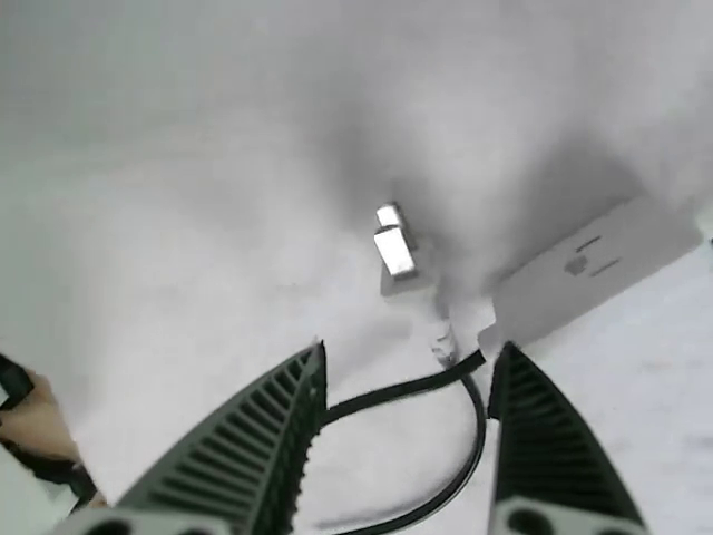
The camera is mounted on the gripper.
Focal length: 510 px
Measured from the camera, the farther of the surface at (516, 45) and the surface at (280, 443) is the surface at (516, 45).
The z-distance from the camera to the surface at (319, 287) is 150 millimeters.
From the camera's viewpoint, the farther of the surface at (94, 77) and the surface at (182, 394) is the surface at (182, 394).
